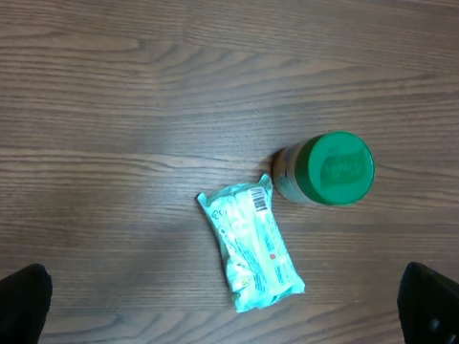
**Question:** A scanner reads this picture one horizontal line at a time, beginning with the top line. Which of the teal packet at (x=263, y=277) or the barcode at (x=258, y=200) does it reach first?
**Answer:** The barcode.

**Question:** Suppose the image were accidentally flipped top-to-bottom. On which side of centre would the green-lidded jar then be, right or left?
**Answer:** Right.

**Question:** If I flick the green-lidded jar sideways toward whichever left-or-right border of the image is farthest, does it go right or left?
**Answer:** Left.

